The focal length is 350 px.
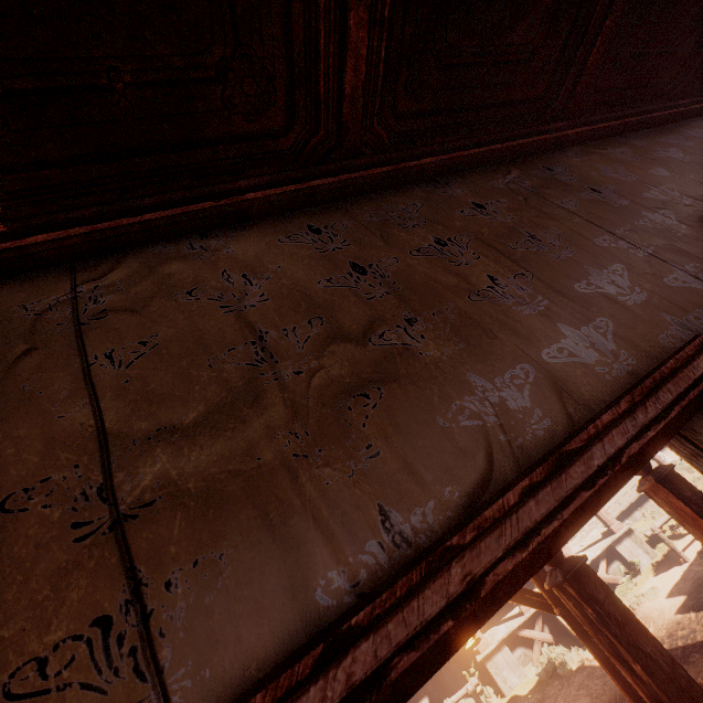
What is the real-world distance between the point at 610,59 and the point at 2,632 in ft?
13.0

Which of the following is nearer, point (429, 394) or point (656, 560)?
point (429, 394)

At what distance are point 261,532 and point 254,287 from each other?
825 mm

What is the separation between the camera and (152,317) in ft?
3.75

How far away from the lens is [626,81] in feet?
8.96

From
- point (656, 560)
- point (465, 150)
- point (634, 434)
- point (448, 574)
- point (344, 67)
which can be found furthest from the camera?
point (656, 560)

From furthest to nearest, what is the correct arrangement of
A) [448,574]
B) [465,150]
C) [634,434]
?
1. [465,150]
2. [634,434]
3. [448,574]

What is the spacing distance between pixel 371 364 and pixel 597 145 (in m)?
2.83

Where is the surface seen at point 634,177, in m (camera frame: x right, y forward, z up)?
(1.80, 2.25, 1.11)

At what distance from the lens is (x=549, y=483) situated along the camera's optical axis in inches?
29.5

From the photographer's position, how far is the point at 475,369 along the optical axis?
3.58 feet

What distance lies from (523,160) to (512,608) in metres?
14.2

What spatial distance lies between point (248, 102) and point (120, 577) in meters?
1.65

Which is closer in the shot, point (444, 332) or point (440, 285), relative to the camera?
point (444, 332)

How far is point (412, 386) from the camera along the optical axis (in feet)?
3.38

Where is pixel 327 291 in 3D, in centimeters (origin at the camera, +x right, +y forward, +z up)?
(-9, 129, 22)

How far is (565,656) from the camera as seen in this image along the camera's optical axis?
856cm

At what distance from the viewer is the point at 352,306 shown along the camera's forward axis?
125 cm

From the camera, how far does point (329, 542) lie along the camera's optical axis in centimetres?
74

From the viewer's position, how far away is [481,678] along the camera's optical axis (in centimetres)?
1176

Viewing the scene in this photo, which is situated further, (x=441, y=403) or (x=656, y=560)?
(x=656, y=560)

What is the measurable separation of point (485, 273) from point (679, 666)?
11.7 feet

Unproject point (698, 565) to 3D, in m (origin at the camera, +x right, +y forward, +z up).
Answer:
(8.04, 8.17, -4.97)
